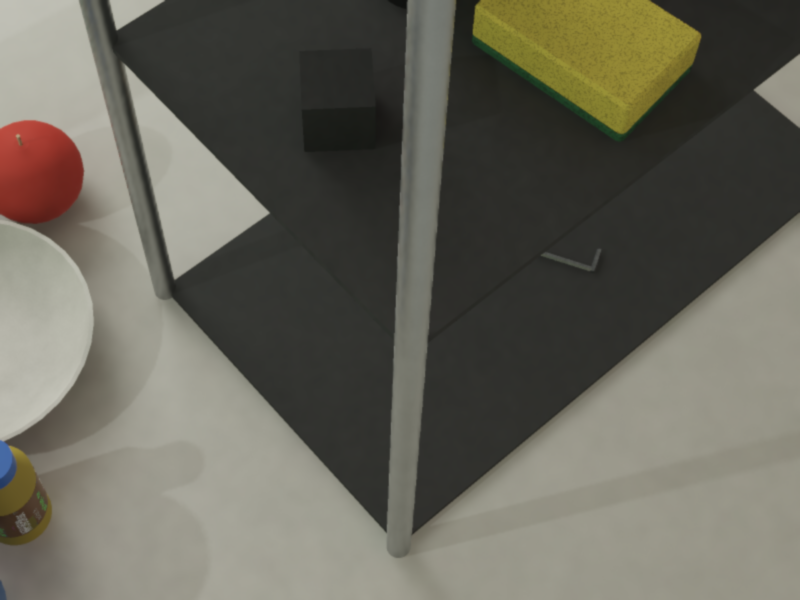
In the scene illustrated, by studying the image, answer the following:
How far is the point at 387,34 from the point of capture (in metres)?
0.794

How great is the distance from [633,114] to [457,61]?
0.103 metres

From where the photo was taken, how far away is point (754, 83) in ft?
2.570

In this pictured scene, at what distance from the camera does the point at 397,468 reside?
2.657 ft

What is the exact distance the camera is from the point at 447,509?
0.958m

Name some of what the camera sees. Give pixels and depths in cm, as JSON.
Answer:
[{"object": "hex key", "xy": [577, 264], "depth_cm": 104.2}]

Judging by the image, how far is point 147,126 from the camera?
110.3 cm

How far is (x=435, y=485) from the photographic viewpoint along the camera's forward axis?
3.152ft

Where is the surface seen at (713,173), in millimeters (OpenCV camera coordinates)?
(236, -95, 1087)

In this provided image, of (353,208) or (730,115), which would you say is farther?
(730,115)

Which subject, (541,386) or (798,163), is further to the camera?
(798,163)

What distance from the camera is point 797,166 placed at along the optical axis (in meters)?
1.092

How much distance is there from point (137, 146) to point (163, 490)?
23.7 centimetres

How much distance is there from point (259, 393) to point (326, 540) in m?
0.116

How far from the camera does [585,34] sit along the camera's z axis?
75.8cm

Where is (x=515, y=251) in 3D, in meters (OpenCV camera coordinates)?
(0.058, -0.024, 0.729)

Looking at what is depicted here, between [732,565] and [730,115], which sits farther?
[730,115]

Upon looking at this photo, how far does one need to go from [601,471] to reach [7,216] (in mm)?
453
